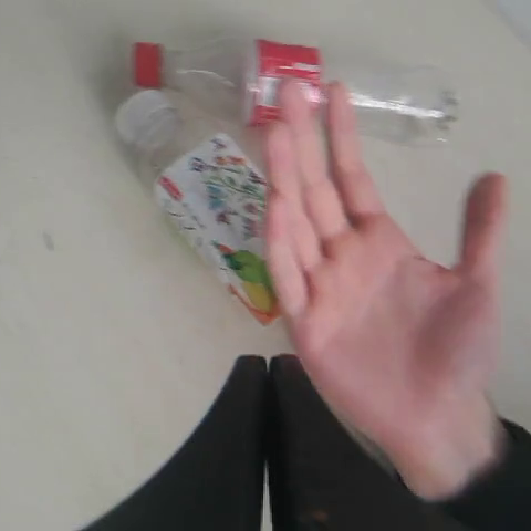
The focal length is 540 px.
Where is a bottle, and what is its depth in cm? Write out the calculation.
Pixel: (405, 104)
Opposite edges: (134, 67), (457, 106)
Span in the image = sqrt((457 - 134)**2 + (106 - 67)**2) = 325 px
Real span ~ 24.5 cm
Distance from the camera = focal length * real span / span in the image = 540 * 24.5 / 325 = 40.7 cm
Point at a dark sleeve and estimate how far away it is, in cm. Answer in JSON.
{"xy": [526, 492], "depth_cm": 25.6}
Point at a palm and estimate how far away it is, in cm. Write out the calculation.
Pixel: (393, 329)
Opposite edges: (270, 265), (495, 274)
Span in the image = sqrt((495 - 270)**2 + (274 - 265)**2) = 225 px
Real span ~ 10.7 cm
Distance from the camera = focal length * real span / span in the image = 540 * 10.7 / 225 = 25.7 cm
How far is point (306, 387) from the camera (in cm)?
10.0
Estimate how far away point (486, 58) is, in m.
0.520
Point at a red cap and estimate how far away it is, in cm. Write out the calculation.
Pixel: (147, 52)
Opposite edges: (148, 42), (148, 87)
Span in the image = 87 - 42 = 45 px
Real span ~ 3.1 cm
Distance from the camera = focal length * real span / span in the image = 540 * 3.1 / 45 = 37.2 cm
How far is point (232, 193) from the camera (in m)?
0.333
